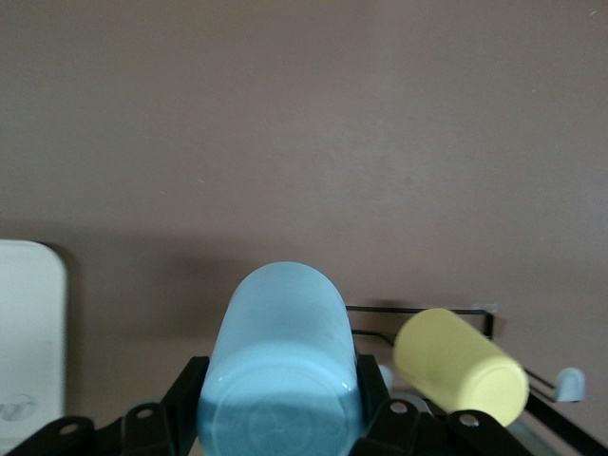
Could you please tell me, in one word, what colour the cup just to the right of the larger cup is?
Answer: Yellow
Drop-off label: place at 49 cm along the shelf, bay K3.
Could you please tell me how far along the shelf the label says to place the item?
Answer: 49 cm
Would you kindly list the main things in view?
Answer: Two cups, a black rack, a white rounded object
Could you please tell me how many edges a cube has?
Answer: 12 edges
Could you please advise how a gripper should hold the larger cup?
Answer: Gently, around its sides
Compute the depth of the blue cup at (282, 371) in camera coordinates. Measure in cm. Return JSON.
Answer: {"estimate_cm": 12.1}
